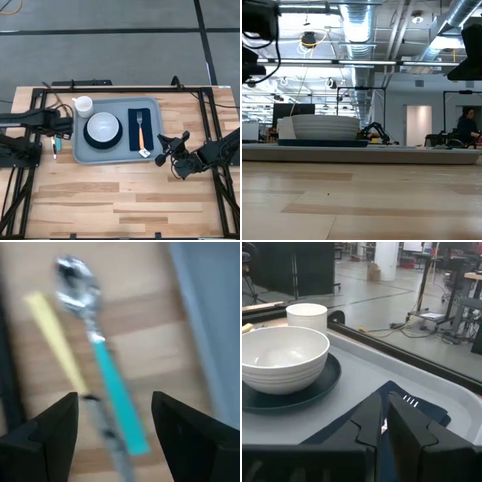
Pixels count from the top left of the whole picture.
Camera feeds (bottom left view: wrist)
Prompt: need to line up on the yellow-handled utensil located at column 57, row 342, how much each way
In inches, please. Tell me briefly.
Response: Roughly 2.0 in to the left and 0.1 in up.

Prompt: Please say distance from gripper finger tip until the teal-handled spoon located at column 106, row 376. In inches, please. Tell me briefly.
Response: Estimated at 4.2 in.

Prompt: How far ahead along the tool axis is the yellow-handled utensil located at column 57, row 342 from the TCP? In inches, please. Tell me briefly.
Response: 4.6 in along the approach axis.

